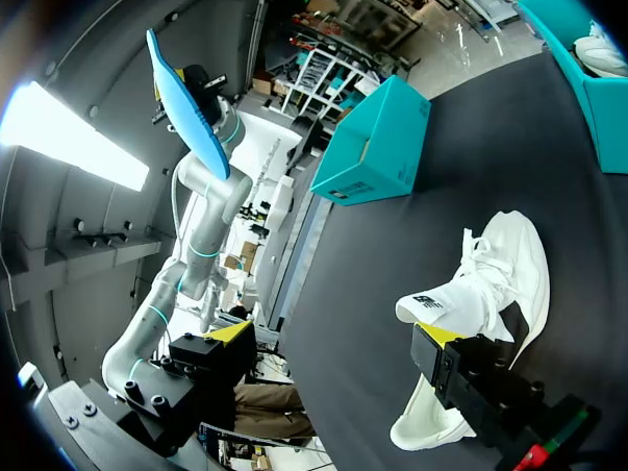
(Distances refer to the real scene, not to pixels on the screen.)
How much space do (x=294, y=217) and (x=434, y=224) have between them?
4.359ft

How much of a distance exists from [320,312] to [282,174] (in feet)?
14.045

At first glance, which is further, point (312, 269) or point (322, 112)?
point (322, 112)

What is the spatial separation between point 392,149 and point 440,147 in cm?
11.1

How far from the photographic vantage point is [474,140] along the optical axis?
303 millimetres

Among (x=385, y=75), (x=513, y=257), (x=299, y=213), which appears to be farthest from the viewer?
(x=385, y=75)

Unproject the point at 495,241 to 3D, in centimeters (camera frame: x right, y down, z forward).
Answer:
(19.6, 0.4, 17.8)

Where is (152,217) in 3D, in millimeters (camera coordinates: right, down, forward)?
(-3654, -453, 3947)

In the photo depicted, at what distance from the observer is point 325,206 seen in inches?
38.84

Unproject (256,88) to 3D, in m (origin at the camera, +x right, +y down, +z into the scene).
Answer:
(-1.370, -3.324, 4.026)

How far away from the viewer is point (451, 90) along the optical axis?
0.395 m

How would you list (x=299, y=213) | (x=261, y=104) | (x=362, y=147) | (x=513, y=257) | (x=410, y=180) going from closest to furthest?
1. (x=513, y=257)
2. (x=410, y=180)
3. (x=362, y=147)
4. (x=299, y=213)
5. (x=261, y=104)

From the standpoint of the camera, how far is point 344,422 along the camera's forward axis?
346 millimetres

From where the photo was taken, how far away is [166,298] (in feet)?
1.666

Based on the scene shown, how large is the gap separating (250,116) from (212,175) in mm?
5009

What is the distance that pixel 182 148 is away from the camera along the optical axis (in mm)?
4115

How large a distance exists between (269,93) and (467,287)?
17.314 ft

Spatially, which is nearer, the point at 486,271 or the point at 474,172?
the point at 486,271

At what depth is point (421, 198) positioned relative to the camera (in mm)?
409

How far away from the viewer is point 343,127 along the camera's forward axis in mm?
765

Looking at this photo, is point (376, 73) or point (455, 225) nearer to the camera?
point (455, 225)

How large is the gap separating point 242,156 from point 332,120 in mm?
2125

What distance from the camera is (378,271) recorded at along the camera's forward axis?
0.464 m
